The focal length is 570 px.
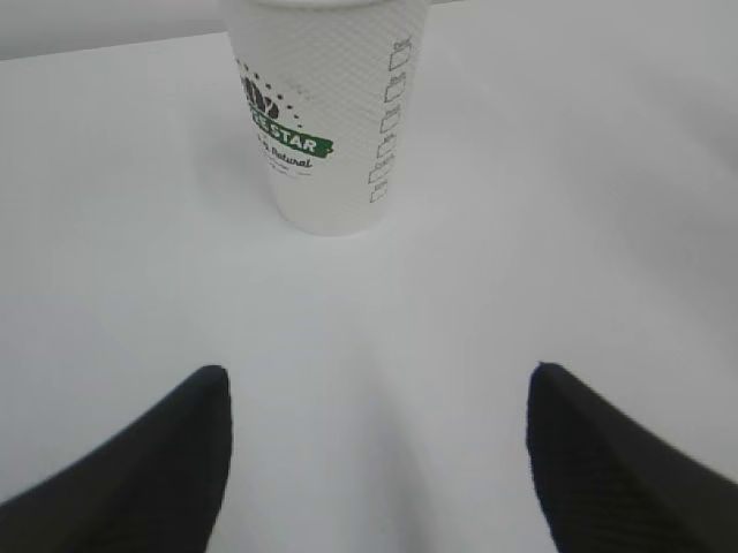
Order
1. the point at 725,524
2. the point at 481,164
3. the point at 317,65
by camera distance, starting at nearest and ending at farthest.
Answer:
the point at 725,524 < the point at 317,65 < the point at 481,164

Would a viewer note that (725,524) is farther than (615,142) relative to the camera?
No

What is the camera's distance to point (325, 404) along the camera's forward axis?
0.678 feet

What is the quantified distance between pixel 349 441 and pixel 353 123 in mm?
116

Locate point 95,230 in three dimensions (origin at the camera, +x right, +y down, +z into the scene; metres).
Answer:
(-0.127, -0.012, 0.265)

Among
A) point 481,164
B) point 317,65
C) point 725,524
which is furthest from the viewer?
point 481,164

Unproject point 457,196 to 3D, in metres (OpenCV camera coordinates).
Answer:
(0.045, -0.031, 0.289)

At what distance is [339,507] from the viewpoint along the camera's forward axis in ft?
0.596

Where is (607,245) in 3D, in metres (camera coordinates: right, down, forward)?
(0.111, -0.006, 0.267)

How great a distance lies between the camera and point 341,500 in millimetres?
183

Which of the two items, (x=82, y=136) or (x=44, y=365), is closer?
(x=44, y=365)

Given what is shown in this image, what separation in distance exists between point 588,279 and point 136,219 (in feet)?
0.690

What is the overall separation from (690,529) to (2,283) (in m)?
0.261

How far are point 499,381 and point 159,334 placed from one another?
13.4 cm

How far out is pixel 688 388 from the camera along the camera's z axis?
215 millimetres

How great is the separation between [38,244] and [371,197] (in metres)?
0.151

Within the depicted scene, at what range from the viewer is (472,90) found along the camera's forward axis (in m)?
0.360

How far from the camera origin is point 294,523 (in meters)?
0.178

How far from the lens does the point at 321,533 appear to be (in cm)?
17.6

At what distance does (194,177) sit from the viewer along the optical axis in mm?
294

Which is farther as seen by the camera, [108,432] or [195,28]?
[195,28]

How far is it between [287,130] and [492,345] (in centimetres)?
11.7

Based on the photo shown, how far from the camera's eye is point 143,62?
37.3cm
